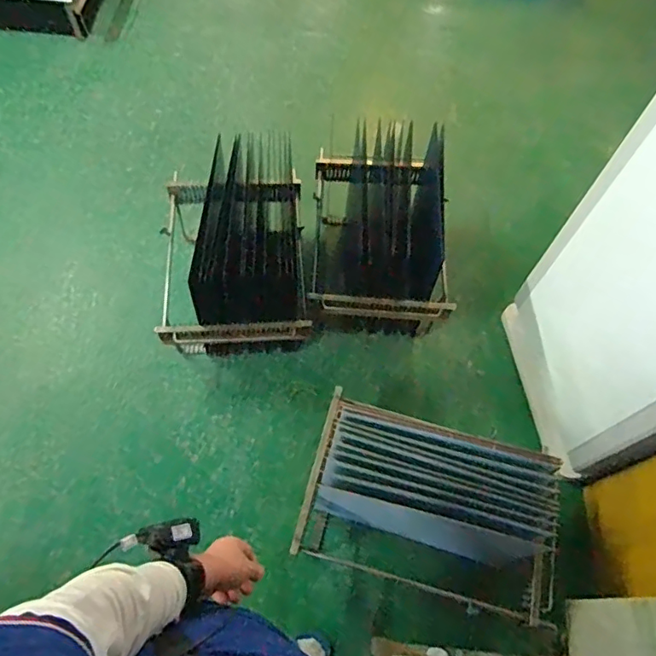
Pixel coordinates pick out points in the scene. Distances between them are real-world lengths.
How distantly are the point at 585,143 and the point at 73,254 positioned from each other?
1.903m

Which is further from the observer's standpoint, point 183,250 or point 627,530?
point 183,250

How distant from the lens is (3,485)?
4.795 ft

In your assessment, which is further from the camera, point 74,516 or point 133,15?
point 133,15

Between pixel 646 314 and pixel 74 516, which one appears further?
pixel 74 516

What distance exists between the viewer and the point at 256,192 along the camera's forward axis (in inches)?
58.01

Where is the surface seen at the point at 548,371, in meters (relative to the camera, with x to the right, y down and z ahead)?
(0.629, 0.123, 1.510)

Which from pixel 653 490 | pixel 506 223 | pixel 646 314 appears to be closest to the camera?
pixel 646 314

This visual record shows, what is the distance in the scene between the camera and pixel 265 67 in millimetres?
2163

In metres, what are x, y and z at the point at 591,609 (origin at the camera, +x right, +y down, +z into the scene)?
(0.559, 0.597, 1.128)

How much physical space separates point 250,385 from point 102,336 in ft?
1.621

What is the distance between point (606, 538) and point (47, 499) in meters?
1.482

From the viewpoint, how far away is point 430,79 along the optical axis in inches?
90.88

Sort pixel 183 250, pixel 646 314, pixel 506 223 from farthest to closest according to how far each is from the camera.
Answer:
pixel 506 223, pixel 183 250, pixel 646 314

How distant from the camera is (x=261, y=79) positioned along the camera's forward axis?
2.127 meters

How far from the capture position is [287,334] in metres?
1.469

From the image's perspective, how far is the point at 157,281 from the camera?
5.549 ft

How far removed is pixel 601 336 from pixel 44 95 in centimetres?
212.5

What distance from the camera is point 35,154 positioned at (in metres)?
1.958

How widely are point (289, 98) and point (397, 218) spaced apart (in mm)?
873

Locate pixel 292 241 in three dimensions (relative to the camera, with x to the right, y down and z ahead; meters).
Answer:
(-0.107, -0.257, 1.578)

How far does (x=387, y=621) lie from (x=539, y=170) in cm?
160.6

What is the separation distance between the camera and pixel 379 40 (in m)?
2.434
